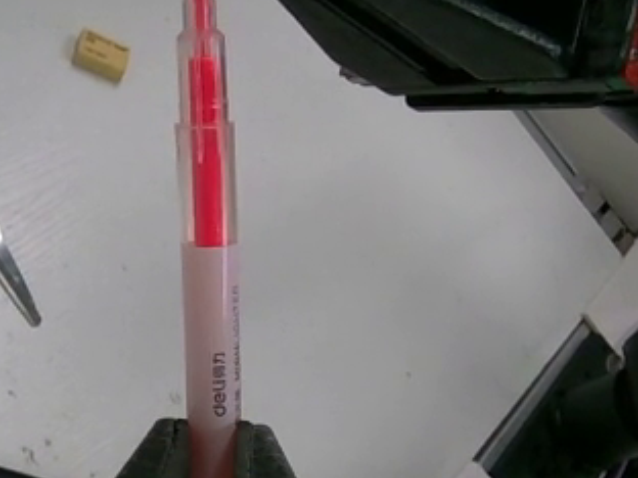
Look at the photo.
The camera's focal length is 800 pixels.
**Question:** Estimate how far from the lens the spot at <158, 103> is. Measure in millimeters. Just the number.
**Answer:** 536

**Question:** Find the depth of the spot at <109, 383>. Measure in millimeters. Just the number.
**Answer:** 423

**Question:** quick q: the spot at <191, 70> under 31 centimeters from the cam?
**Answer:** Yes.

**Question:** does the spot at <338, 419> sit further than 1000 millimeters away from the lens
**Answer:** No.

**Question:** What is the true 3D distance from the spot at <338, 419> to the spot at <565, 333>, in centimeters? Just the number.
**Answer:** 25.6

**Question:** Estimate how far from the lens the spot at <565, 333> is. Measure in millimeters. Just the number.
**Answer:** 668

